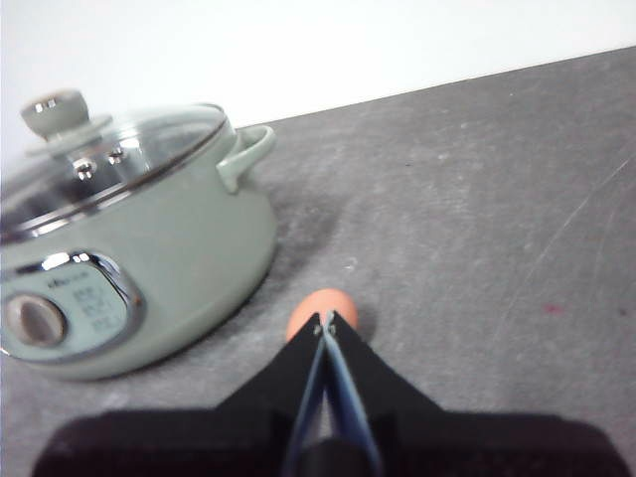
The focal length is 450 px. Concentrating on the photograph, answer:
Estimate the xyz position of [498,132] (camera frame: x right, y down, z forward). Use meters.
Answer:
(0.199, -0.121, 0.519)

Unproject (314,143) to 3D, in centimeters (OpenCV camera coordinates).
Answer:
(-1.7, -14.2, 68.0)

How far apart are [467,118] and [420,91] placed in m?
0.18

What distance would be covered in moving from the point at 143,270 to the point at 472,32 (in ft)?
2.01

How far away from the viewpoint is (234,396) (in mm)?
85

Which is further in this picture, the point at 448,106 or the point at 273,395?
the point at 448,106

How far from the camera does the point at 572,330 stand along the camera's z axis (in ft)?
0.87

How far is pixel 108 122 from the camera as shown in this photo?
364 mm

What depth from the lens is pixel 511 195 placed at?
403 millimetres

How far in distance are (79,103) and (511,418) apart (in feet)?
1.25

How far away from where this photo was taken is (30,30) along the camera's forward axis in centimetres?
88.6

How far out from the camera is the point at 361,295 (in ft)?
1.15

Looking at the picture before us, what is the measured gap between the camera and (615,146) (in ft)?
1.37

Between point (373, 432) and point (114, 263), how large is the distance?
261 millimetres

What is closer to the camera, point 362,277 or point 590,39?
point 362,277

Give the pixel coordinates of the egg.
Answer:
(321,310)

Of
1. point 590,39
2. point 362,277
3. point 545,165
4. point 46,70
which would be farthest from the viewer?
point 46,70

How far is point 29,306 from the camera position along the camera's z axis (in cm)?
28.1
